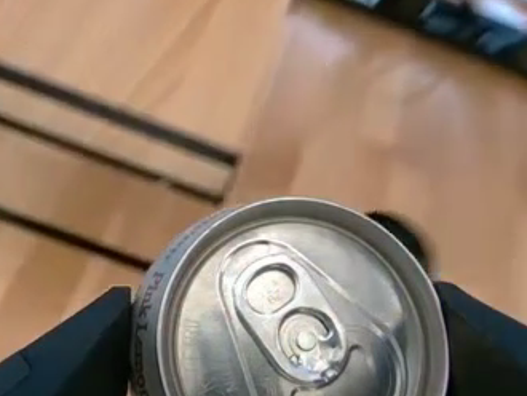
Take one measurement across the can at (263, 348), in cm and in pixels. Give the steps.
Physical span ≈ 5.5 cm
Edge pixels: (131, 348), (446, 348)
Span in the image = 446 - 131 = 315 px
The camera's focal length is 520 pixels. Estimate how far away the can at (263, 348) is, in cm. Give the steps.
Distance from the camera = focal length × physical span / span in the image = 520 × 5.5 / 315 = 9.1 cm
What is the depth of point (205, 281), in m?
0.097
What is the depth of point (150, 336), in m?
0.092
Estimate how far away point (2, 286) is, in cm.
39.1
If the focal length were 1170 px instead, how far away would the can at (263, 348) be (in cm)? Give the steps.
Distance from the camera = focal length × physical span / span in the image = 1170 × 5.5 / 315 = 20.4 cm
